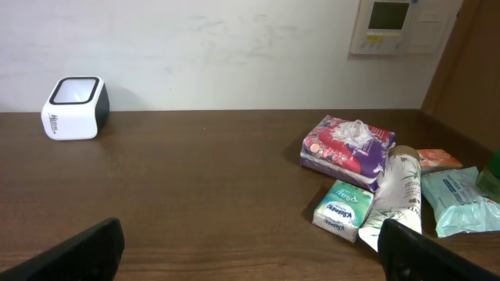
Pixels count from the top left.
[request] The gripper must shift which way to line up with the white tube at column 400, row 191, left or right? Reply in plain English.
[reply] Measured against the claw, the white tube at column 400, row 191 lies right.
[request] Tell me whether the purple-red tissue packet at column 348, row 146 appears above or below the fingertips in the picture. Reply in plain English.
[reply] The purple-red tissue packet at column 348, row 146 appears above the fingertips in the picture.
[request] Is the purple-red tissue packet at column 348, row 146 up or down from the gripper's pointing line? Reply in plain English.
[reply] In the gripper's own frame, the vertical direction toward the purple-red tissue packet at column 348, row 146 is down.
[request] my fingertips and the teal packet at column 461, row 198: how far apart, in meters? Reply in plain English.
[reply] Distance from the claw tips to the teal packet at column 461, row 198 is estimated at 0.352 meters.
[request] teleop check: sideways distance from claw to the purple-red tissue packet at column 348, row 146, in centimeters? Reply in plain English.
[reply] The horizontal offset in the image from the tool tip to the purple-red tissue packet at column 348, row 146 is 15.0 centimeters right.
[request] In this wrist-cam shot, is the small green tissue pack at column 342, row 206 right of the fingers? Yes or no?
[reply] yes
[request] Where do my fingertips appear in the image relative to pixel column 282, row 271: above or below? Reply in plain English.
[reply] The fingertips appear above pixel column 282, row 271 in the image.
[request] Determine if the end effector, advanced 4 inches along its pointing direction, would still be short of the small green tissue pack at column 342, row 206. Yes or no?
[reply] yes
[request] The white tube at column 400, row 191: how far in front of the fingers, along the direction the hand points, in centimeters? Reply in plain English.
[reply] The forward distance from the fingertips along the gripper's pointing direction to the white tube at column 400, row 191 is 20.5 centimeters.
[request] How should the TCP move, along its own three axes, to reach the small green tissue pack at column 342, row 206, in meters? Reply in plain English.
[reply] In the end effector's own frame, reaching the small green tissue pack at column 342, row 206 takes a move of 0.117 meters right, 0.136 meters down and 0.182 meters forward.
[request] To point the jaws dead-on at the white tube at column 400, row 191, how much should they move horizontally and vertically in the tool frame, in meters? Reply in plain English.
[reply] In the gripper's own frame, pointing the fingers straight at the white tube at column 400, row 191 calls for a shift of 0.201 meters right and 0.130 meters down.
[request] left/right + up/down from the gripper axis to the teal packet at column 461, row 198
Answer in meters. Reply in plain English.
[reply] The alignment correction needed for the teal packet at column 461, row 198 in the end effector's frame is 0.268 meters right and 0.128 meters down.
